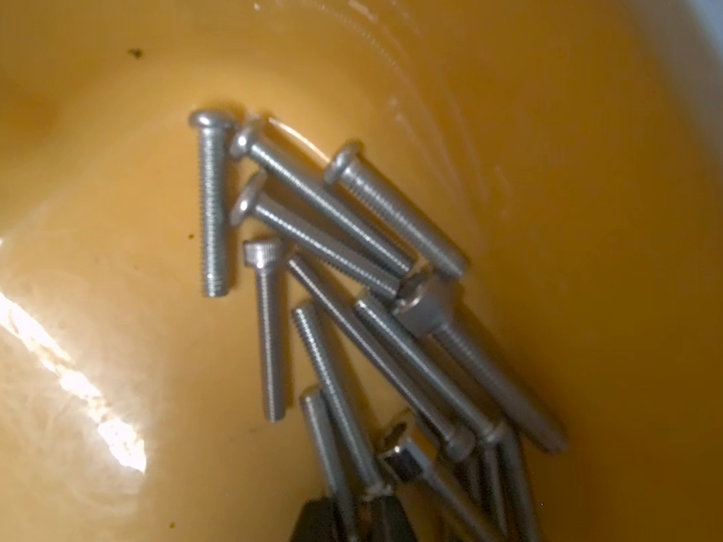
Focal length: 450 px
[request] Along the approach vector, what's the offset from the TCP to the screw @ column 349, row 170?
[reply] 2.3 cm.
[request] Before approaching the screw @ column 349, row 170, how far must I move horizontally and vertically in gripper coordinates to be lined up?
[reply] Right 0.1 cm, up 6.3 cm.
